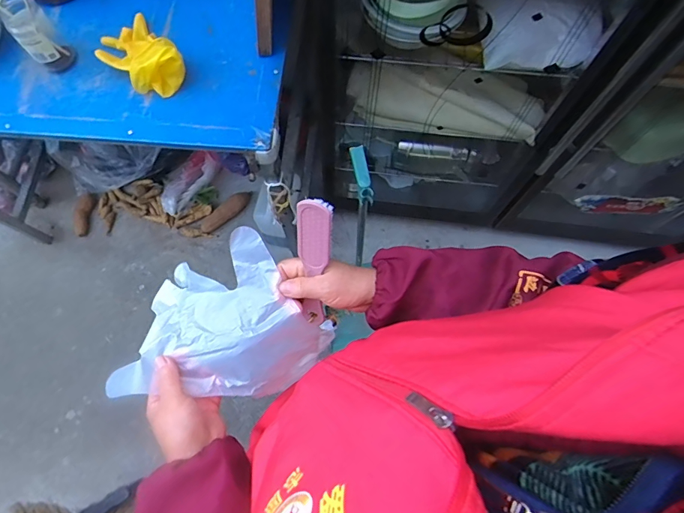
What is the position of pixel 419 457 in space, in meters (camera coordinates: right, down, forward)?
(0.034, 0.089, 0.192)

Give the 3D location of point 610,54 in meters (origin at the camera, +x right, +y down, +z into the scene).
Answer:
(0.484, -0.367, 0.812)

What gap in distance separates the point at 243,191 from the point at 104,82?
786 mm

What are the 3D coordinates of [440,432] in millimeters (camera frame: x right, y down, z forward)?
(42, 77, 190)

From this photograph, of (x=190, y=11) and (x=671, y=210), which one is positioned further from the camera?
(x=671, y=210)

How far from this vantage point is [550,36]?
88.5cm

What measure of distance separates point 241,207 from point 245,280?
40.43 inches

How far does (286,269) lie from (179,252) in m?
1.099

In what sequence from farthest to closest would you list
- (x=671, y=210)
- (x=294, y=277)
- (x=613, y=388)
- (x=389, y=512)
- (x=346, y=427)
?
(x=671, y=210) → (x=294, y=277) → (x=346, y=427) → (x=389, y=512) → (x=613, y=388)

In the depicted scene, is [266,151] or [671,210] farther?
[671,210]

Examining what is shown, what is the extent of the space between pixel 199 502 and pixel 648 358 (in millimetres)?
345

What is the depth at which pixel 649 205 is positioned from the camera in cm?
121.9

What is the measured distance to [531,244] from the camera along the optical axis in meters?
1.496

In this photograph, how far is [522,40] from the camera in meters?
0.894

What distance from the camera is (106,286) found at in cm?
142.2

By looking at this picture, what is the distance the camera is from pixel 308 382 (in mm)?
347

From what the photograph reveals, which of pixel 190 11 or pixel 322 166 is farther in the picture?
pixel 322 166

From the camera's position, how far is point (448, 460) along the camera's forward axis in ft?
0.592

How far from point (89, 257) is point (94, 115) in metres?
0.876

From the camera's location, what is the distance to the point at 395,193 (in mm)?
1469

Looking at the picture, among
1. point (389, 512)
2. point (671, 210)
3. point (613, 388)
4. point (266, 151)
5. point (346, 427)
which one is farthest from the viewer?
point (671, 210)

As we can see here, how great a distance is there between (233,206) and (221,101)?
71.3 cm

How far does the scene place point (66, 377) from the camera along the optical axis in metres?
1.321
